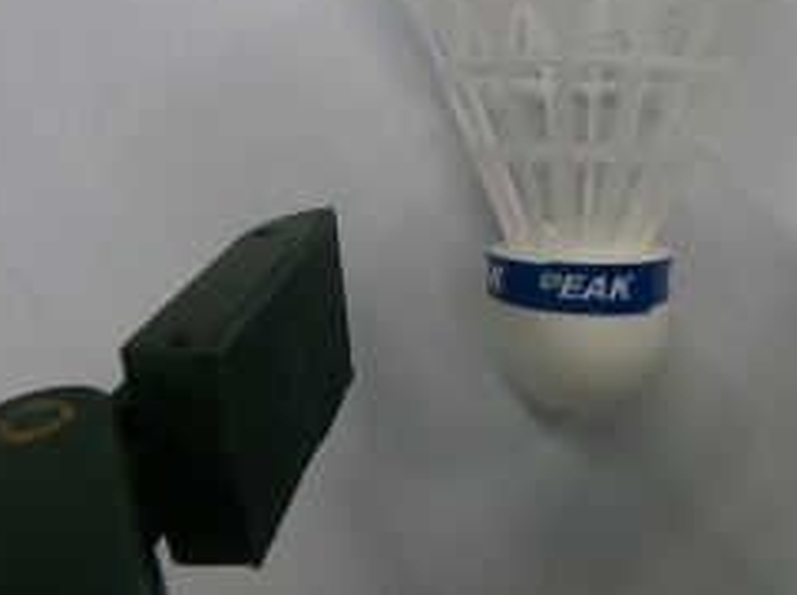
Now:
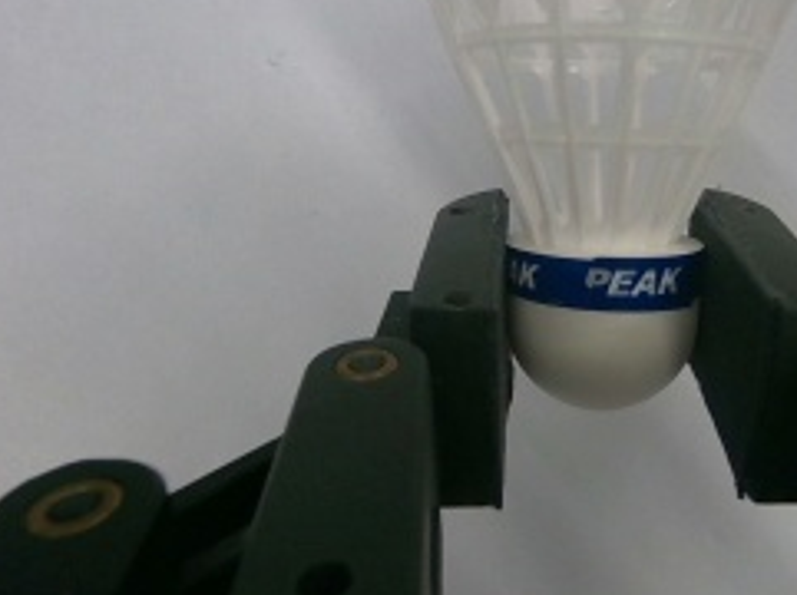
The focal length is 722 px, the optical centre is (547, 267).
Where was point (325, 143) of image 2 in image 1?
[282, 71]
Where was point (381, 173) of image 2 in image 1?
[354, 103]
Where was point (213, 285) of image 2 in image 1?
[150, 255]
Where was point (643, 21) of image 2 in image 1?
moved
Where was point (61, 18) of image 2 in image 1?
out of view
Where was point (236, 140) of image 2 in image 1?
[172, 73]
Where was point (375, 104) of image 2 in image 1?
[342, 18]
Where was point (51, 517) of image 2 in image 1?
on the gripper
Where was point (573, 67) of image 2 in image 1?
moved
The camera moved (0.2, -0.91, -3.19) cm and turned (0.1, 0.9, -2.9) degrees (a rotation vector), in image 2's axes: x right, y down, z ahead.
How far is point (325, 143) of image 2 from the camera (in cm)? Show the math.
In image 1: (282, 71)
Lens distortion: small
Corrected for the turn = (282, 71) rotated by (-0.1, -0.9, 2.9) degrees = (280, 58)
Shift in y = 58 − 143 = -85 px
Pixels from centre = 58 − 267 = -209 px
Depth = (focal length × move down − pixels from centre × move ahead) ÷ shift = (722 × (-0.91) − (-209) × (-3.19)) ÷ (-85) = (-657.02 − 666.71) ÷ (-85) = -1323.73 ÷ (-85) = 15.6 cm
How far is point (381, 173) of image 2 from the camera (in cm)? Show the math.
In image 1: (354, 103)
Lens distortion: small
Corrected for the turn = (354, 103) rotated by (-0.1, -0.9, 2.9) degrees = (350, 94)
Shift in y = 94 − 173 = -79 px
Pixels from centre = 94 − 267 = -173 px
Depth = (focal length × move down − pixels from centre × move ahead) ÷ shift = (722 × (-0.91) − (-173) × (-3.19)) ÷ (-79) = (-657.02 − 551.87) ÷ (-79) = -1208.89 ÷ (-79) = 15.3 cm
